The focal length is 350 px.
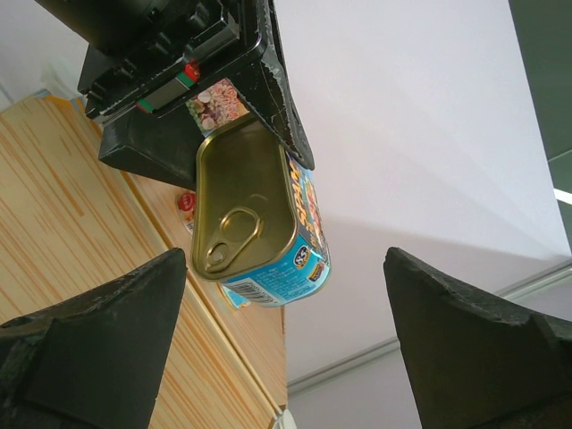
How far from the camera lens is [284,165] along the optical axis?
6.68 inches

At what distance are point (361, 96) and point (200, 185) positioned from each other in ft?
1.939

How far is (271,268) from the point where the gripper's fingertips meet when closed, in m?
0.009

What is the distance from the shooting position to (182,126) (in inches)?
7.93

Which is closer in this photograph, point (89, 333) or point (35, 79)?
point (89, 333)

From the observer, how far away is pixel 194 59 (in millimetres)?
134

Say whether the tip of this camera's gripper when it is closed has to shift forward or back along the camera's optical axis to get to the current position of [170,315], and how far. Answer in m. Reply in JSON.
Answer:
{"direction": "back", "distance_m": 0.023}

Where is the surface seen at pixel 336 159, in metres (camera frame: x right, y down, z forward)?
(0.102, -0.117, 0.747)

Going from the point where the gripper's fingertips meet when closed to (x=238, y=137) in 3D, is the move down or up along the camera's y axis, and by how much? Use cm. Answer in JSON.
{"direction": "up", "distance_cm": 6.0}

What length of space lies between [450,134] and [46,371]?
0.794 meters

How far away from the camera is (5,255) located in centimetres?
31.7

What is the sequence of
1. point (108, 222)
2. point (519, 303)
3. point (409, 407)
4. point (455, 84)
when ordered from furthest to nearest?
point (519, 303) → point (409, 407) → point (455, 84) → point (108, 222)

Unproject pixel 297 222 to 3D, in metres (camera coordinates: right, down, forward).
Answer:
(0.004, 0.003, 0.151)

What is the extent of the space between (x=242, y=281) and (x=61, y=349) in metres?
0.092

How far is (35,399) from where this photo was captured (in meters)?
0.062

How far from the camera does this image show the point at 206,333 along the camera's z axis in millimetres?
343

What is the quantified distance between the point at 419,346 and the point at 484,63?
29.28 inches

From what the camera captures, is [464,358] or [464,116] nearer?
[464,358]

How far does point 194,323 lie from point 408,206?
592 mm

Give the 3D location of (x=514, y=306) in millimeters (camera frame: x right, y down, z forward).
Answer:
(56, 23, 86)

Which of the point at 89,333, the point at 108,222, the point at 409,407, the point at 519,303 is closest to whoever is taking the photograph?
the point at 89,333

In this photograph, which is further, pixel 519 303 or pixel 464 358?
pixel 519 303

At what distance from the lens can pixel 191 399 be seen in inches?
14.35

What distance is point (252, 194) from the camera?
0.555 ft

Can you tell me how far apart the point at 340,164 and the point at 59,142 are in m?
0.555

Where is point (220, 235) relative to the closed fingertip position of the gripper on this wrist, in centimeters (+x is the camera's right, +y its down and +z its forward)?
(-3.0, -0.7, 1.5)

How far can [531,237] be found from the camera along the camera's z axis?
2.713 ft
